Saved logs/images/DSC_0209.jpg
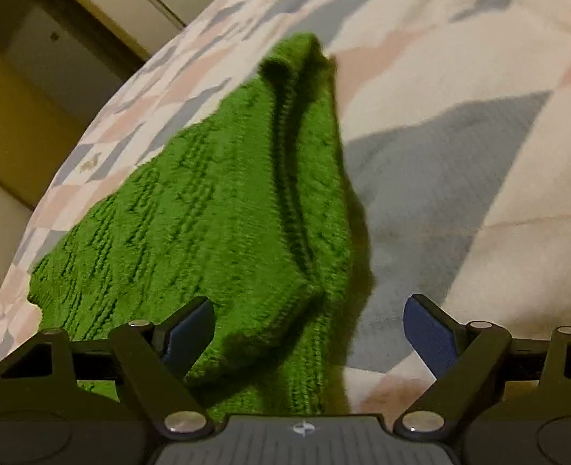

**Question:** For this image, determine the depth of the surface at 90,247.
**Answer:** Looks like 36.0 centimetres.

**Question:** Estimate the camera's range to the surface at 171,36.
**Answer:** Somewhere near 213.0 centimetres.

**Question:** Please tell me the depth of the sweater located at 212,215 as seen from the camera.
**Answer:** Depth: 23.9 centimetres.

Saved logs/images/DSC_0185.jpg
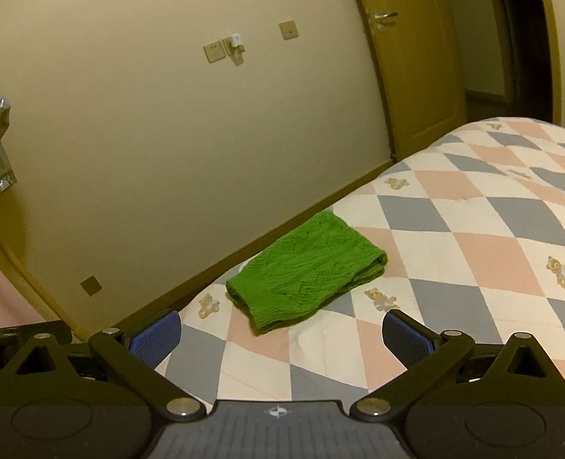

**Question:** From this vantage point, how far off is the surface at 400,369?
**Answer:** 43.3 centimetres.

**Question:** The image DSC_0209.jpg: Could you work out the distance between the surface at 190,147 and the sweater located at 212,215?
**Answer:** Close to 9.3 centimetres.

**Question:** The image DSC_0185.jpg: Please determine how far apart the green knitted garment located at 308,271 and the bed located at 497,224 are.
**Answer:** I'd say 41.3 centimetres.

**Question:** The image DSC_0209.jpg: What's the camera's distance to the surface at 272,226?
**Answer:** The depth is 19.0 centimetres.

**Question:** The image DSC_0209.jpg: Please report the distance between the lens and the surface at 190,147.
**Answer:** 30.6 centimetres from the camera.

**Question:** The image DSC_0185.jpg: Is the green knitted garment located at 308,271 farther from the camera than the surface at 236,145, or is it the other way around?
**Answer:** I'd go with the surface at 236,145.

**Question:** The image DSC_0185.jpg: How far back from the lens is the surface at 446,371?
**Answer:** Close to 6.6 centimetres.

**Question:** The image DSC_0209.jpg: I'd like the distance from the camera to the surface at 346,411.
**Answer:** Depth: 14.7 centimetres.

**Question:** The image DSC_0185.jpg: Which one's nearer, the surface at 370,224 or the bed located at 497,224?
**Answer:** The closer one is the bed located at 497,224.

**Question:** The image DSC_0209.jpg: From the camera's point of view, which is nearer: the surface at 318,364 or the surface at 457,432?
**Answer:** The surface at 457,432, by the look of it.

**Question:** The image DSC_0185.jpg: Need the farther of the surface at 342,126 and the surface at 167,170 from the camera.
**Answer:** The surface at 342,126 sits farther back.

